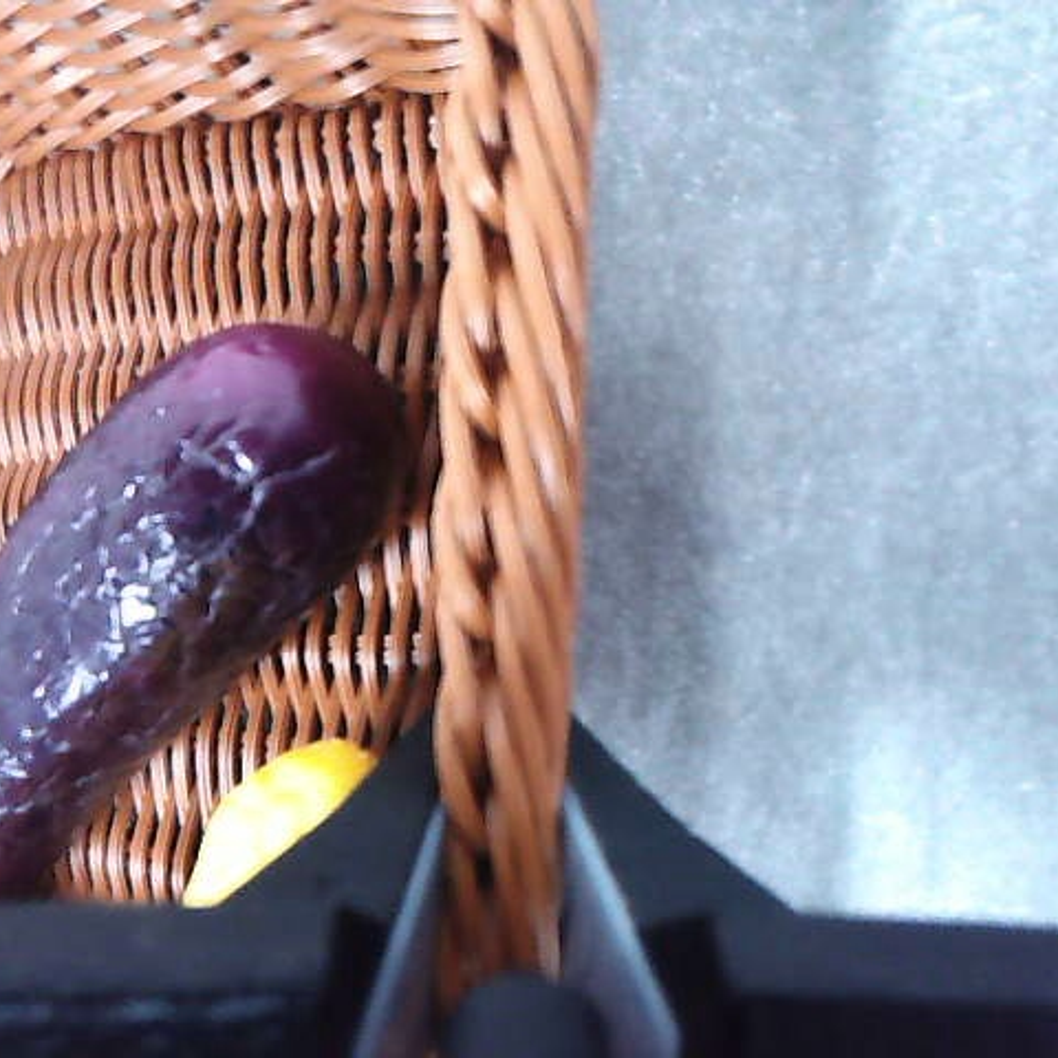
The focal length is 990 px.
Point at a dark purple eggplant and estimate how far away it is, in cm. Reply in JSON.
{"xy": [236, 483], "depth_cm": 13.2}
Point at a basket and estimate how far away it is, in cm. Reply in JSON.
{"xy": [56, 188], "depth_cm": 20.2}
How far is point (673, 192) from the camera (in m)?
0.158
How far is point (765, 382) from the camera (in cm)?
15.3
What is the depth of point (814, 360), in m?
0.149
